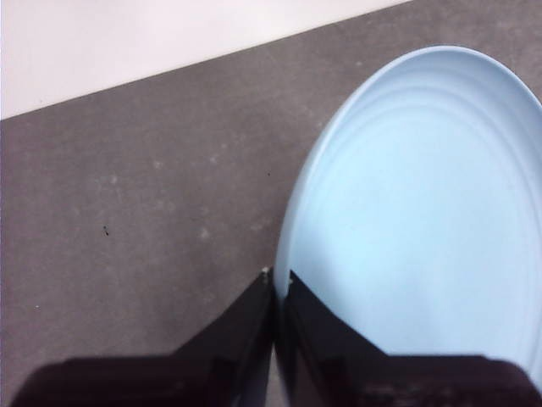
Is it the case that pixel [297, 86] lies farther from the camera than pixel [252, 186]?
[a] Yes
[b] No
[a]

how much further is pixel [96, 184] than pixel [400, 198] from the cam
[a] 39.3 cm
[b] 380.7 cm
[c] 83.8 cm
[d] 178.6 cm
[a]

Guess how far pixel [473, 185] is from the lens.
[a] 19.5 cm
[b] 13.0 cm
[a]

